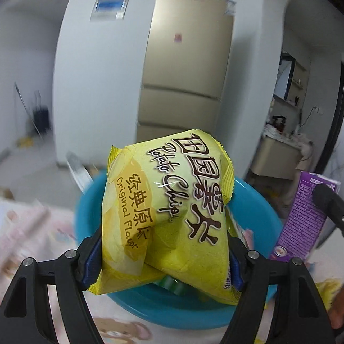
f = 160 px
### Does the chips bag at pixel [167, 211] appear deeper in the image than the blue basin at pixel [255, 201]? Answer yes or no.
no

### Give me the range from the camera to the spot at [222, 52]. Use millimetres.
776 millimetres

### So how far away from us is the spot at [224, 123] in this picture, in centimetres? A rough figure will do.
142 centimetres

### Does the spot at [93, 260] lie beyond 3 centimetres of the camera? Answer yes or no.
yes

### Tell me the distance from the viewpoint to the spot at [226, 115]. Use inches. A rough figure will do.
54 inches

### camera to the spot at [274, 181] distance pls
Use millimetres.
2025 millimetres

